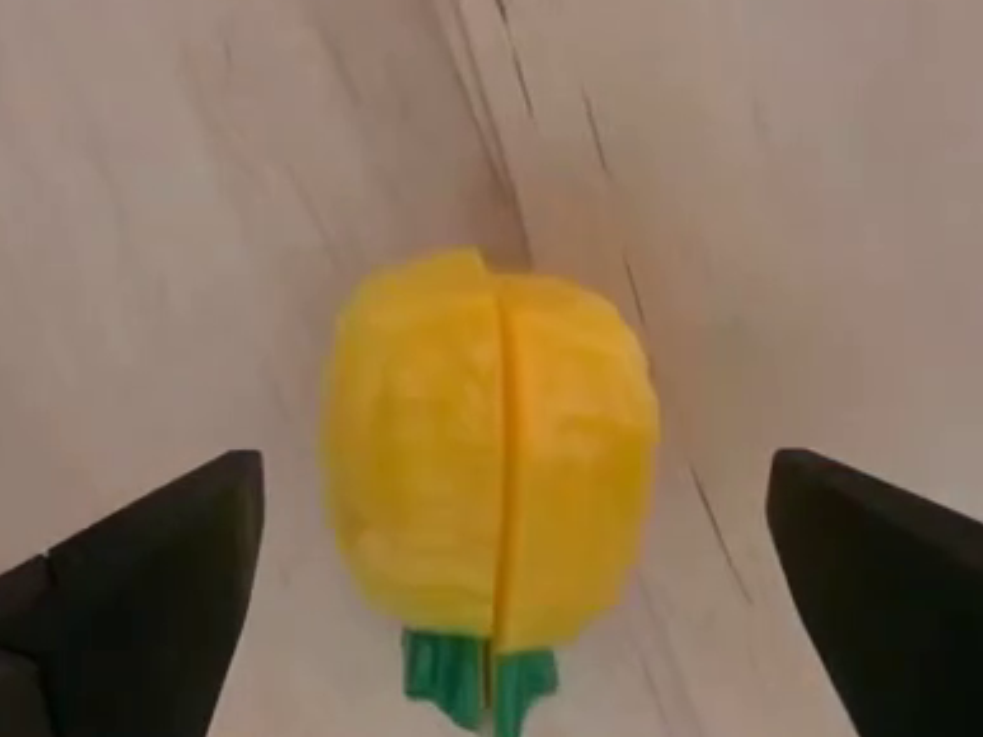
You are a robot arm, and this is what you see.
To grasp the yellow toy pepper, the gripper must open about 4.1 centimetres.
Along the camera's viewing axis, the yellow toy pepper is 9.8 centimetres out.
